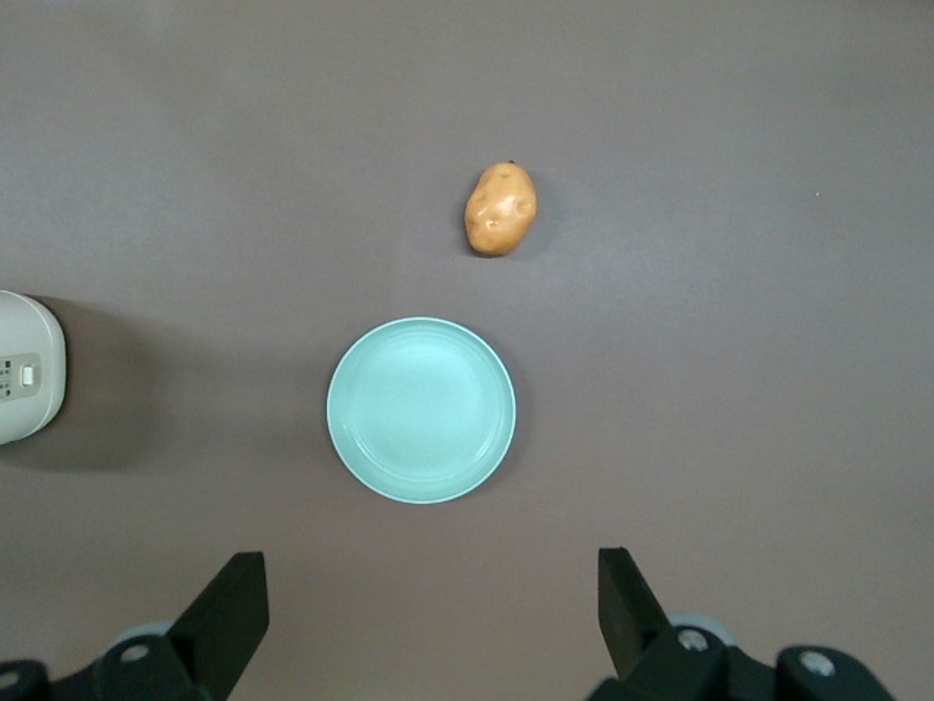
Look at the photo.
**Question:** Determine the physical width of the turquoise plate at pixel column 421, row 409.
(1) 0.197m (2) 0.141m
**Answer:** (1)

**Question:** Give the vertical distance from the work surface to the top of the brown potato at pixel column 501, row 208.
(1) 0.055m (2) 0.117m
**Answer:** (1)

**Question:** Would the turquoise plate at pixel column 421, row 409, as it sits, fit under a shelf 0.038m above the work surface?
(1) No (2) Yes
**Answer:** (2)

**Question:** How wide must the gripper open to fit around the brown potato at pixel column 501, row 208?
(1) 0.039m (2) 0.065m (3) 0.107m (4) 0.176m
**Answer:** (2)

